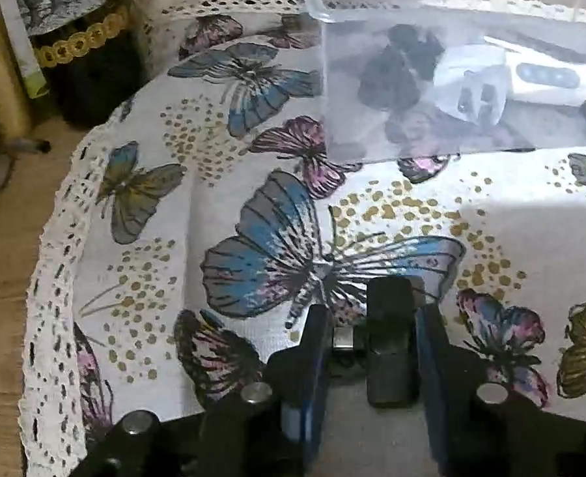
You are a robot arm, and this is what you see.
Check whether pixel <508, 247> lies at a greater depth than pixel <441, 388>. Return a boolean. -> True
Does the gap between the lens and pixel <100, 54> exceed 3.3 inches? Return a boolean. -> True
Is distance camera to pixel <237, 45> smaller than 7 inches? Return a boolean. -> False
